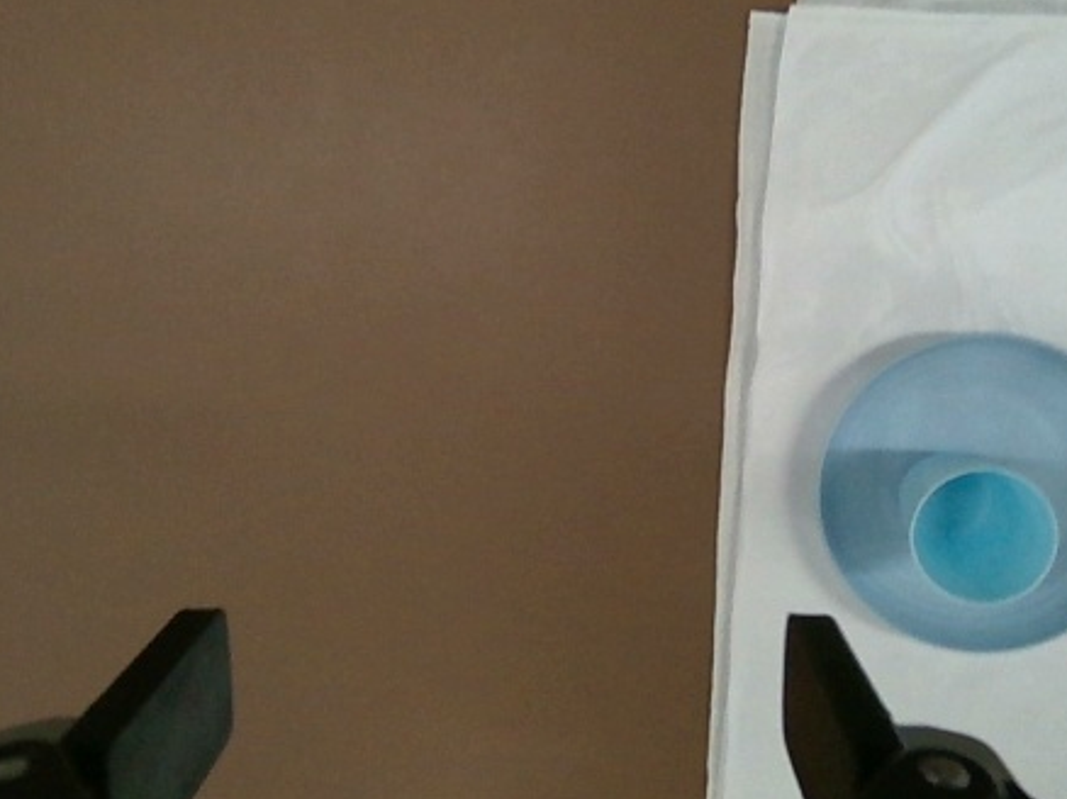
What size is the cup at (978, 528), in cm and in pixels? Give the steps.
True span ≈ 8.3 cm
Edges: (909, 528), (1058, 528)
Span in the image = 1058 - 909 = 149 px
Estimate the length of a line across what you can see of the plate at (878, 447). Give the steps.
True span ≈ 19.5 cm
Edges: (984, 334), (984, 651)
Span in the image = 651 - 334 = 317 px
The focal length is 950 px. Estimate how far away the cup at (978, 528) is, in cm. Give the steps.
Distance = focal length * true span / span in the image = 950 * 8.3 / 149 = 52.9 cm
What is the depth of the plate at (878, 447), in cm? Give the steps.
Distance = focal length * true span / span in the image = 950 * 19.5 / 317 = 58.4 cm
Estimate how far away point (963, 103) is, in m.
0.578
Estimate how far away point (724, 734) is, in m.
0.614
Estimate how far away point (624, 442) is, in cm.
61.3
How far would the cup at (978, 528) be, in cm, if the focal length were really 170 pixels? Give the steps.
Distance = focal length * true span / span in the image = 170 * 8.3 / 149 = 9.5 cm
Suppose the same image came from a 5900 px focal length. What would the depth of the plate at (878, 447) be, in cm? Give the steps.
Distance = focal length * true span / span in the image = 5900 * 19.5 / 317 = 362.9 cm
